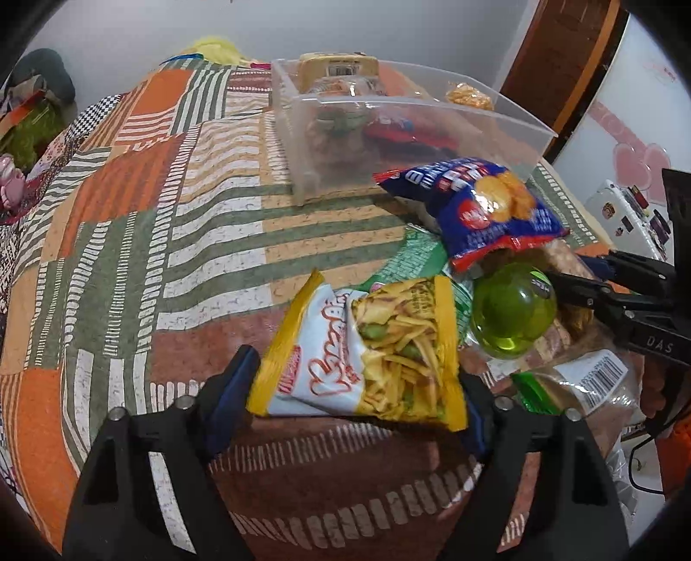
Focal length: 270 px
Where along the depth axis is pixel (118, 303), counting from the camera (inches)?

5.2 in

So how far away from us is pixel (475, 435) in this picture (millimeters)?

62 mm

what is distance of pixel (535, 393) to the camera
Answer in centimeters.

9.3 cm

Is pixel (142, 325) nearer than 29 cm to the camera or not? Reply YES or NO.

YES

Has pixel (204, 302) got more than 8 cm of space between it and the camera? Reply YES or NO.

YES

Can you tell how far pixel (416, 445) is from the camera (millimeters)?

93 mm

